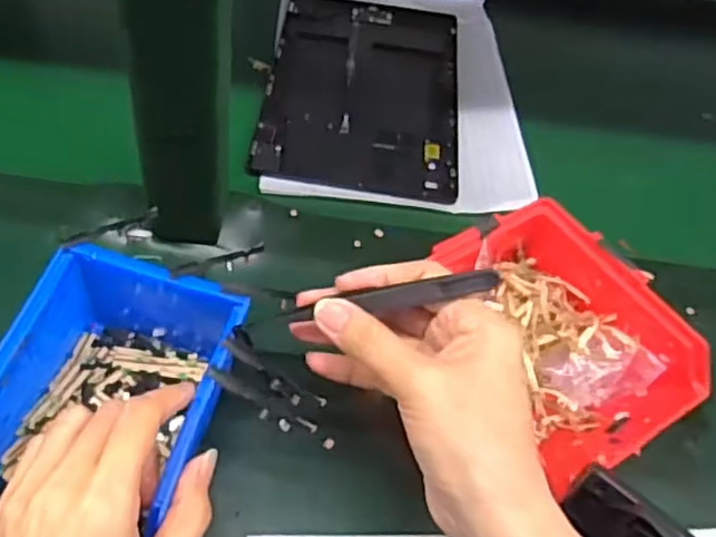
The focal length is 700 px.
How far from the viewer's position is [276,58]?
0.585 m

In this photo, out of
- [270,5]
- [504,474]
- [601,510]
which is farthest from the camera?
[270,5]

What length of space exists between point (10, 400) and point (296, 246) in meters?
0.205

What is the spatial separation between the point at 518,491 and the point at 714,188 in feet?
2.142

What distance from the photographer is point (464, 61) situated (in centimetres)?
60.9

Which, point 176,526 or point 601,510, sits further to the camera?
point 601,510

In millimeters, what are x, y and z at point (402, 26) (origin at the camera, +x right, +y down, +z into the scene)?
(39, -219, 630)

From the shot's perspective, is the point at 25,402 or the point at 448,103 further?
the point at 448,103

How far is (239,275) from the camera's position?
443 millimetres

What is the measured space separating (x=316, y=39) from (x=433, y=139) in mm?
152

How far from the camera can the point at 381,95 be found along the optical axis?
1.869 ft

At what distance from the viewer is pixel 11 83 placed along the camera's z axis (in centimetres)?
92.9

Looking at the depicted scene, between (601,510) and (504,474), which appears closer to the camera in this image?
(504,474)

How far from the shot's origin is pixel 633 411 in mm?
407

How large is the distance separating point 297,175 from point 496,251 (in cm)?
16.0

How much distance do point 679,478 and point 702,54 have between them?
0.560m

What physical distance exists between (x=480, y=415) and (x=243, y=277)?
0.692 ft

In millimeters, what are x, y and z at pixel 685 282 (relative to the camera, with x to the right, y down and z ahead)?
(209, 8, 488)

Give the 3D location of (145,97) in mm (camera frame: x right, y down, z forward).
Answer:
(-111, -89, 347)

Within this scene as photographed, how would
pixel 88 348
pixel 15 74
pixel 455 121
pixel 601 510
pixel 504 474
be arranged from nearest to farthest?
pixel 504 474 < pixel 601 510 < pixel 88 348 < pixel 455 121 < pixel 15 74

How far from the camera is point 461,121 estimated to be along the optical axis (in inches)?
22.14

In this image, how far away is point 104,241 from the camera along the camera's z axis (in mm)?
432

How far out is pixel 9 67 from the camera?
0.909 meters
